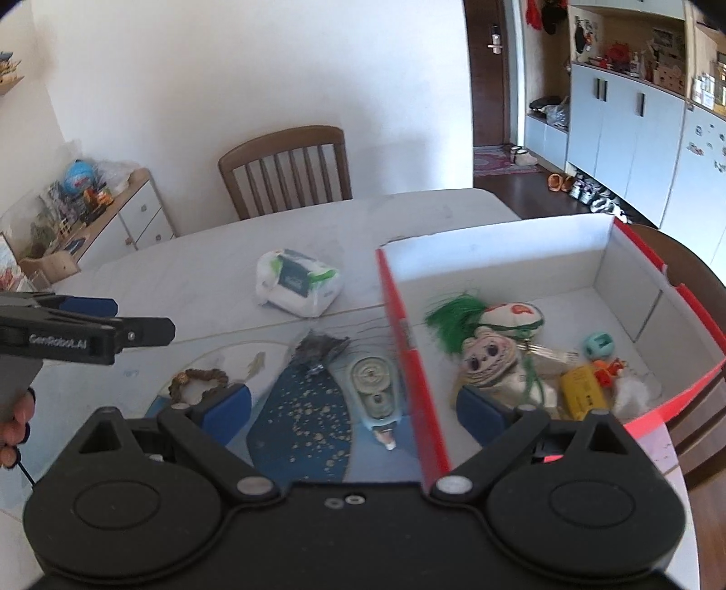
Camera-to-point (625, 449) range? about 5.9 cm
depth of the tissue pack about 39.7 cm
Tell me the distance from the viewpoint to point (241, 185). about 112.9 cm
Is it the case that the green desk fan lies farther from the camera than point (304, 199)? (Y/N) I don't see any green desk fan in this image.
